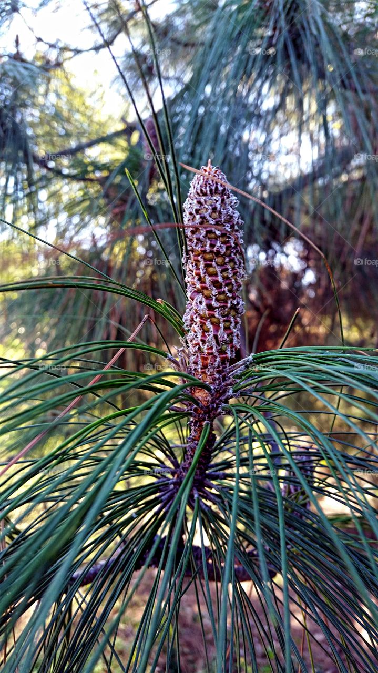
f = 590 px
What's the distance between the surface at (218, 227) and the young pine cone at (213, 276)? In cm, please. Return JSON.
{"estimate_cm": 1.9}
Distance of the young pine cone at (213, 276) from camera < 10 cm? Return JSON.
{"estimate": false}
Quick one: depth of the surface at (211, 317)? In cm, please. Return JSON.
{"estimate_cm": 23.1}
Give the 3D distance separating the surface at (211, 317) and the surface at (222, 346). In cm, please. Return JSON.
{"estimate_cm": 1.2}
